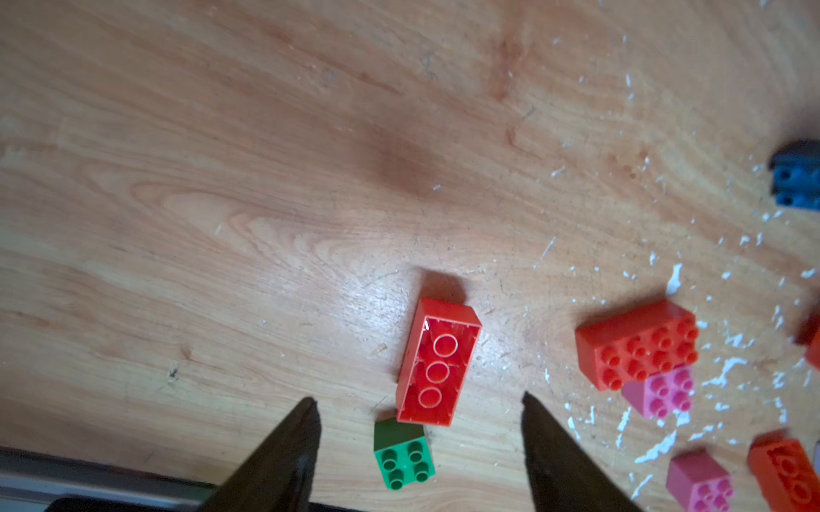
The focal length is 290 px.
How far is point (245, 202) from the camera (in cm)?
14.1
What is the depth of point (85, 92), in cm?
12.2
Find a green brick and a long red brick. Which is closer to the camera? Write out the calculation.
Green brick: at (402, 457), depth ≈ 17.3 cm
Long red brick: at (437, 361), depth ≈ 15.2 cm
Compare the depths: 15.2 < 17.3
Answer: long red brick
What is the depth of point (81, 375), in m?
0.16
